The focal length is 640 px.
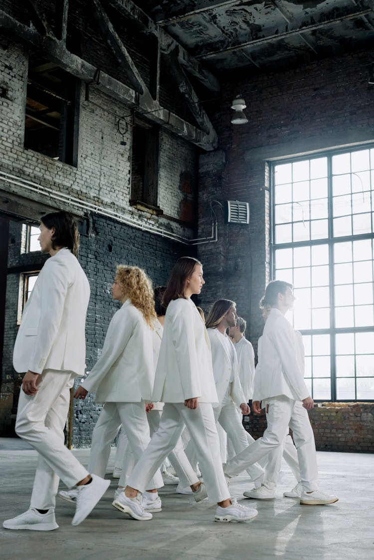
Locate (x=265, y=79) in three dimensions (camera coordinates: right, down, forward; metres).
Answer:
(1.68, -4.30, 13.80)

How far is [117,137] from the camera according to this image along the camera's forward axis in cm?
1223

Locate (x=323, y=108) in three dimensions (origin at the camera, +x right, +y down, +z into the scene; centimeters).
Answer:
(277, -348, 1303)

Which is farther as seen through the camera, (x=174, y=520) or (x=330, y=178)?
(x=330, y=178)

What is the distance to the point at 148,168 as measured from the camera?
13.3 m

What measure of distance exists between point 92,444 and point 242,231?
31.2 ft

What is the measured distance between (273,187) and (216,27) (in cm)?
344

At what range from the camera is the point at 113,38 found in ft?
37.2

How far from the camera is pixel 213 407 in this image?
5574 millimetres

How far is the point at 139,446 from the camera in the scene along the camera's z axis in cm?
414

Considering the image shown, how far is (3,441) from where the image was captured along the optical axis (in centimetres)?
1298

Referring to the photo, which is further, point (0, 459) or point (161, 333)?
point (0, 459)

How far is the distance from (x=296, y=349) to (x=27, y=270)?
11.0 meters

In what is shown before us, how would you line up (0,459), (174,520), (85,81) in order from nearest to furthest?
(174,520) → (0,459) → (85,81)

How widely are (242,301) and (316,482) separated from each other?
8544mm

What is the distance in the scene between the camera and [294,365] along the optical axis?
193 inches

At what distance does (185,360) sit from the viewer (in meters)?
3.83

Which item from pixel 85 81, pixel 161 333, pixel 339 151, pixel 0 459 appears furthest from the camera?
pixel 339 151

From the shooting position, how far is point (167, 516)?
13.0 feet

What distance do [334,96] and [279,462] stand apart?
31.8 feet

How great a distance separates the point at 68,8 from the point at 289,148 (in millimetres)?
5105

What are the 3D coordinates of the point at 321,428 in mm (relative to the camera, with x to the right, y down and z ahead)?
(2481, 2752, 11883)

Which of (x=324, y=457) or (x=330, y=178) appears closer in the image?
(x=324, y=457)
